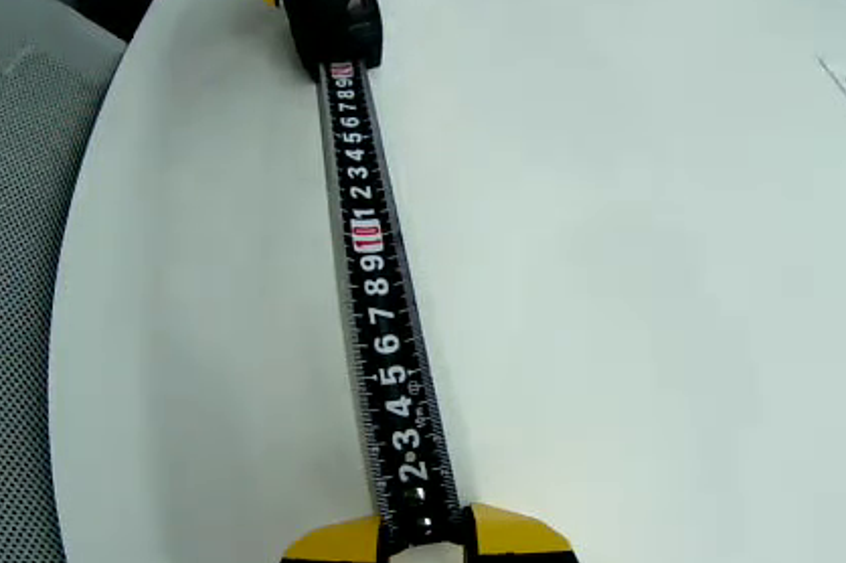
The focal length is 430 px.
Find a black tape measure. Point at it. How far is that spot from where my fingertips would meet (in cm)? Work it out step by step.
Where the fingertips would meet: pixel (443, 509), depth ≈ 12.5 cm
Black tape measure: pixel (405, 444), depth ≈ 12.1 cm
Forward = object depth − fingertip depth = 12.1 − 12.5 = -0.4 cm
Right of the fingertips ≈ -1.1 cm
Down from the fingertips ≈ -2.4 cm
Distance = √(forward² + right² + down²) = √((-0.4)² + (-1.1)² + (-2.4)²) = 2.7 cm
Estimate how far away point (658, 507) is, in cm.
12.1
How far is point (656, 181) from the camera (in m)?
0.16
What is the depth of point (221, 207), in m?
0.17
